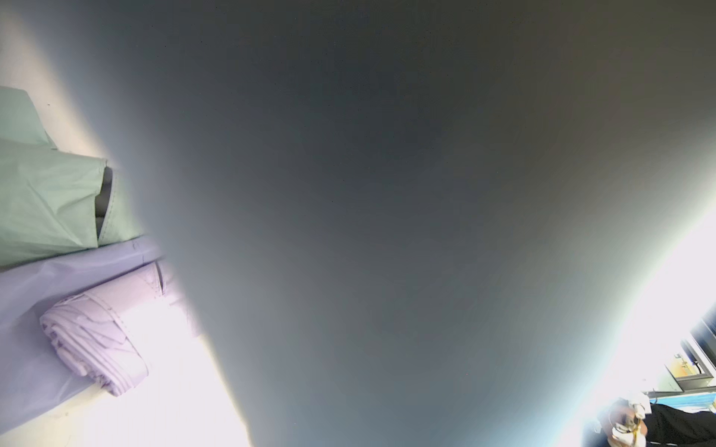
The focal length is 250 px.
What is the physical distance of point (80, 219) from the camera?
17.2 cm

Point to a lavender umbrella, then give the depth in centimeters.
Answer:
(93, 340), 16.5 centimeters

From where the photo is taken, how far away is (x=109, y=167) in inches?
7.32

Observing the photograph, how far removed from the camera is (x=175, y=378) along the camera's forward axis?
21.3cm

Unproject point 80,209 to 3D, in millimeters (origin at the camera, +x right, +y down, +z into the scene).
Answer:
(-204, -19, 171)

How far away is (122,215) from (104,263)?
3.5 cm

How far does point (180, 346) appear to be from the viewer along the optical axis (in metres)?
0.22

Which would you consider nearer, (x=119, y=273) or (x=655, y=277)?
(x=655, y=277)

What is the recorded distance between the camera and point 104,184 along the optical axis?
0.18m

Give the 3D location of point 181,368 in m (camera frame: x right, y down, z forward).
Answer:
(-0.173, 0.106, 0.219)

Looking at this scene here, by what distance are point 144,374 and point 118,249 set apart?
0.09 metres

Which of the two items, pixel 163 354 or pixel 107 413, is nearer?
pixel 107 413

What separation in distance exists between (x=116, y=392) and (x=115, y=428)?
0.88 inches

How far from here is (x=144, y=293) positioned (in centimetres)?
18.9

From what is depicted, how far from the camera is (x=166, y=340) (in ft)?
0.68

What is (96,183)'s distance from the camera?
17.7 cm

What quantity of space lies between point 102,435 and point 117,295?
3.54 inches
